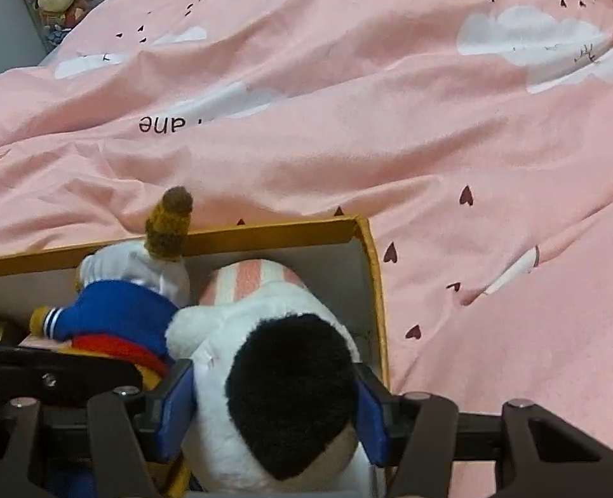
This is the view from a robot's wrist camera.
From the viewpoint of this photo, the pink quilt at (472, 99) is 396 mm away.
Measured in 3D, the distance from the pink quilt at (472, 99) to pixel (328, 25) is 163 mm.
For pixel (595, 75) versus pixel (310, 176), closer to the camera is pixel (310, 176).
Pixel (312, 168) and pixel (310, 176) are 6 mm apart.
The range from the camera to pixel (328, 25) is 446 mm.
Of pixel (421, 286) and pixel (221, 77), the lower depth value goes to pixel (421, 286).
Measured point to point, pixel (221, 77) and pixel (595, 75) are 402 mm apart.
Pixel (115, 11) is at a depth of 738 mm.
